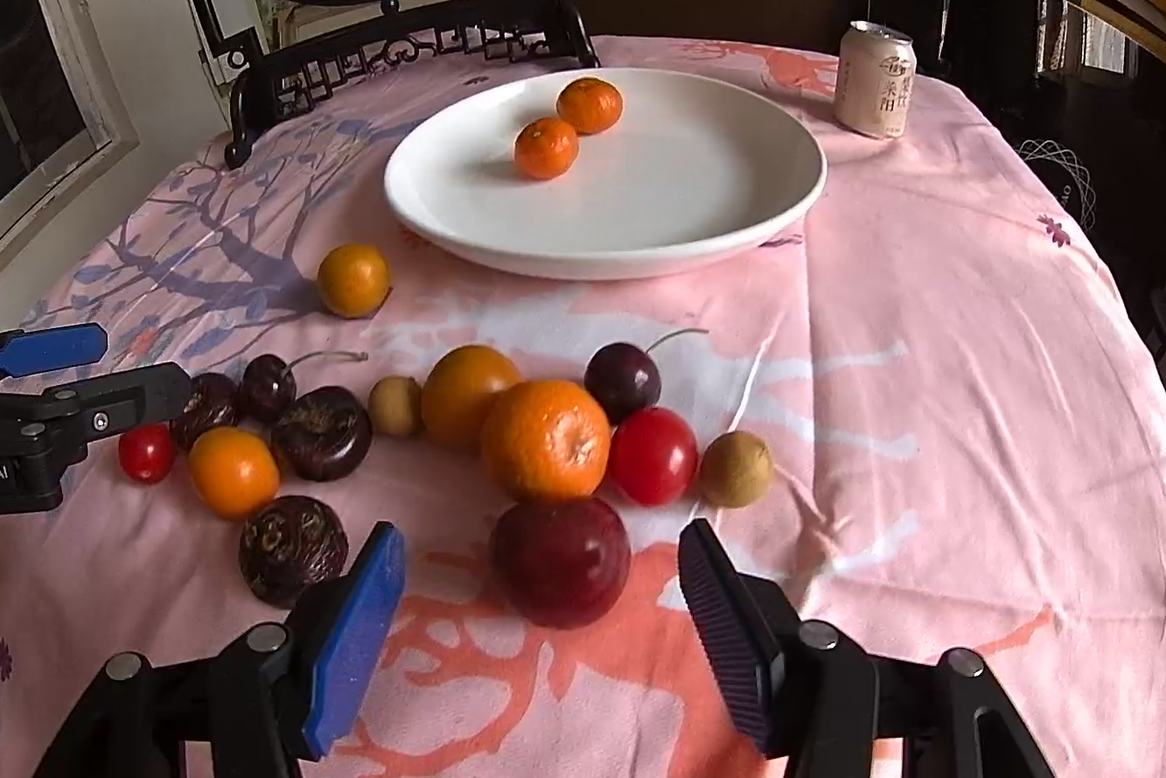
gripper opening for the red fruit at pixel (652, 464): 2.9 centimetres
more distant: the red fruit at pixel (652, 464) or the white plate: the white plate
